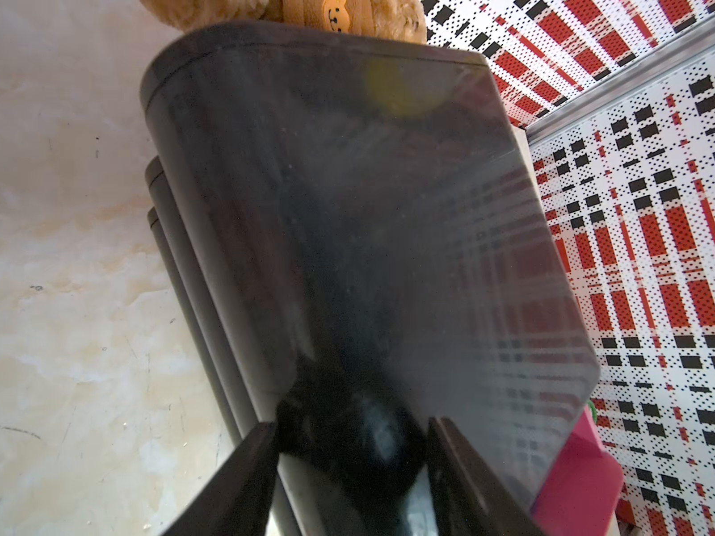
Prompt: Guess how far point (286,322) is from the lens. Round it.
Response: Its depth is about 0.09 m.

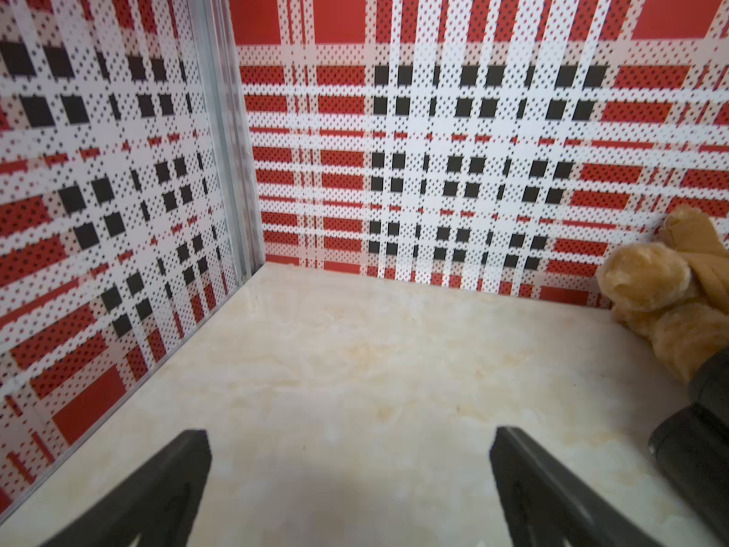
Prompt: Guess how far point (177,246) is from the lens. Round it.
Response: Its depth is about 0.39 m.

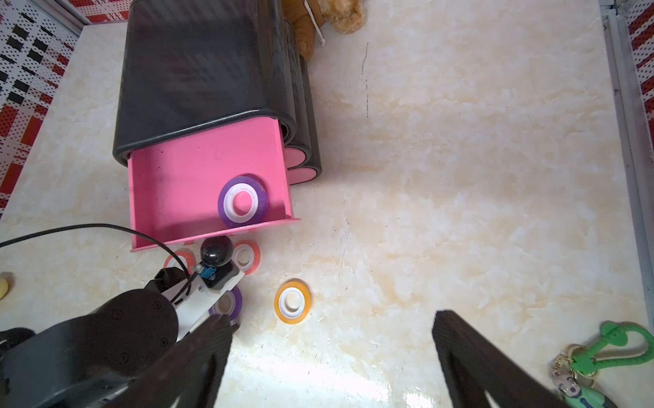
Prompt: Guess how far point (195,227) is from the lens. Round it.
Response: Its depth is about 0.26 m.

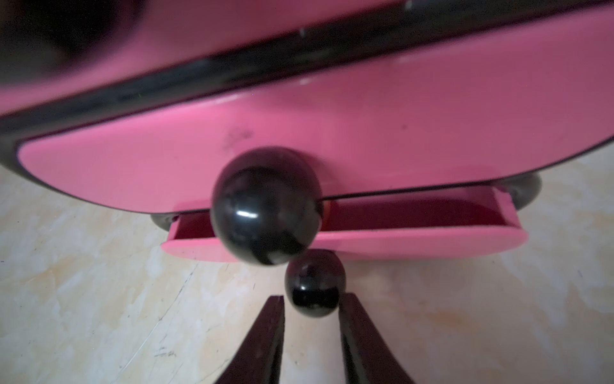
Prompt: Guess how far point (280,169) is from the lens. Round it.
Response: Its depth is about 0.05 m.

